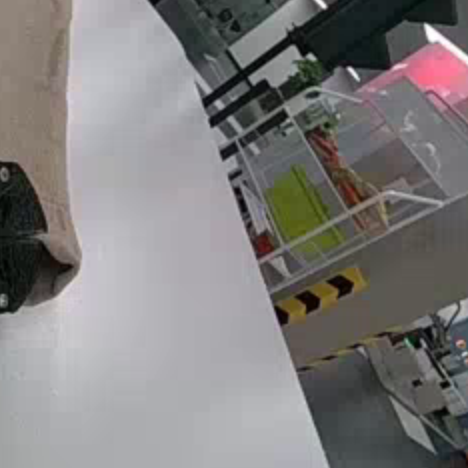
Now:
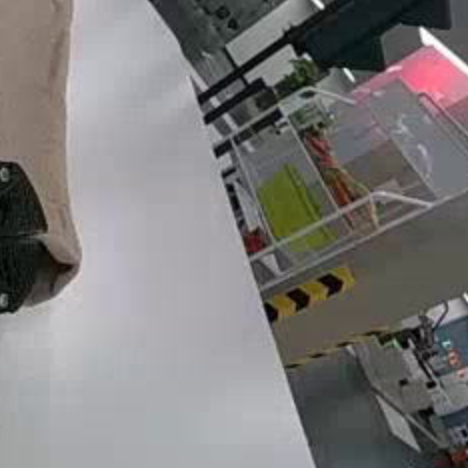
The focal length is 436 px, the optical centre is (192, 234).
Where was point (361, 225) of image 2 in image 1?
[370, 225]
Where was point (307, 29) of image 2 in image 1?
[310, 28]
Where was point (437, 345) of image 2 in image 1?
[449, 344]
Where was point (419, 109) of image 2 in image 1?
[426, 106]
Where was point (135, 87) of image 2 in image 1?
[138, 91]
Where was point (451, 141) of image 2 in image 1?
[460, 137]
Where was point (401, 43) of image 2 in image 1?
[406, 40]
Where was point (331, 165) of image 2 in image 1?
[338, 165]
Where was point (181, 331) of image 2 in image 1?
[191, 342]
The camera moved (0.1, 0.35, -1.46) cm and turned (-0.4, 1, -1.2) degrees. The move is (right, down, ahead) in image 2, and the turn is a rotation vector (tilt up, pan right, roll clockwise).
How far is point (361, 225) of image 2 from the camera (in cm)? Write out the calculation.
Match in image 1: (370, 225)
Lens distortion: small
Without the rotation = (370, 225) rotated by (0.4, -1, 1.2) degrees = (361, 226)
Disparity in y = 226 - 225 = 1 px, too small to triangulate
Depth by eye: about 173.8 cm
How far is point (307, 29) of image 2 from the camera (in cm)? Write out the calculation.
Match in image 1: (310, 28)
Lens distortion: small
Without the rotation = (310, 28) rotated by (0.4, -1, 1.2) degrees = (307, 28)
Disparity in y = 28 - 29 = -1 px, too small to triangulate
Depth by eye: about 218.1 cm
